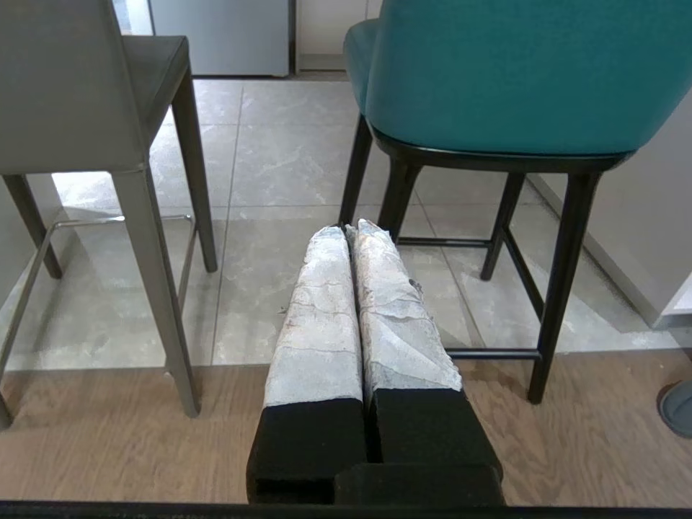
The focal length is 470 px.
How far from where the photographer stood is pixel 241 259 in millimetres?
1222

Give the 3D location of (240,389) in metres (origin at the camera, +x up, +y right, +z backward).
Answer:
(-0.259, -0.211, -0.915)

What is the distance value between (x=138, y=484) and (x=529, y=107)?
2.648 ft

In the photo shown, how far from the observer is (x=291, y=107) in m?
1.985

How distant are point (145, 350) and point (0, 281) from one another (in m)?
0.392

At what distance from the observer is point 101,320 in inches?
39.73

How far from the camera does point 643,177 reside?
1.072m

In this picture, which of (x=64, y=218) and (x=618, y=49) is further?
(x=64, y=218)

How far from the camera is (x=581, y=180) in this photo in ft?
2.286

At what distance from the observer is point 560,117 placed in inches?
21.75

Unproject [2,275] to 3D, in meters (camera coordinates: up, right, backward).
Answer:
(-0.037, -0.790, -1.006)

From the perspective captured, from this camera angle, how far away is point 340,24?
2211mm

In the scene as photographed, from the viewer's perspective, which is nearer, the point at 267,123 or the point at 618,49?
the point at 618,49

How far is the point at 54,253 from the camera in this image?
1058 millimetres

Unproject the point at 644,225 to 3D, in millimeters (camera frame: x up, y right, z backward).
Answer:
(74, 647, -1076)

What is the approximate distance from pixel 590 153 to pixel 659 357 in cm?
70.9

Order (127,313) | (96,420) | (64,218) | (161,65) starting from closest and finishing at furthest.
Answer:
(161,65) → (96,420) → (127,313) → (64,218)

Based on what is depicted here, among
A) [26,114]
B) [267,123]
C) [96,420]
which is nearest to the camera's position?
[26,114]

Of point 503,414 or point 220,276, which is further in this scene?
point 220,276

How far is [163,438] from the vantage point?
81.8 cm

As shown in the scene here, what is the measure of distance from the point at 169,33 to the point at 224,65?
0.887 feet

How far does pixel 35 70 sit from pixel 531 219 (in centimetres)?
134.4

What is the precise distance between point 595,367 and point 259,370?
717 mm
